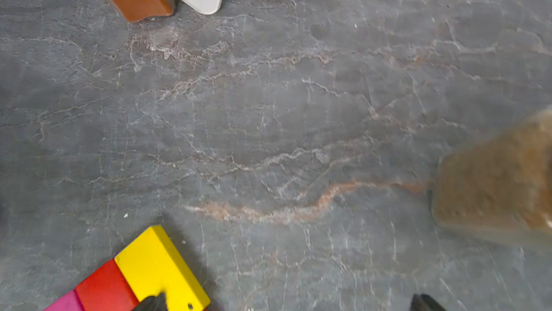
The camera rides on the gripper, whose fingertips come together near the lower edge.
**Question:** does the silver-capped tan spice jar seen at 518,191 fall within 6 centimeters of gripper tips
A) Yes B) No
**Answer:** B

